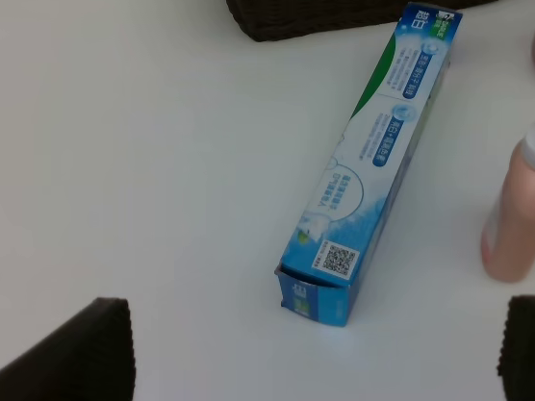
If the pump bottle at <528, 210> switched sides relative to the gripper, would it end up on the camera's right?
Answer: no
The toothpaste box at <374, 156> would end up on which side, right or left, if the picture were turned through 360°?
Answer: right
If the pump bottle at <528, 210> slid a bit rightward in the camera's view, would the room between it and the gripper become larger or smaller?
Answer: larger
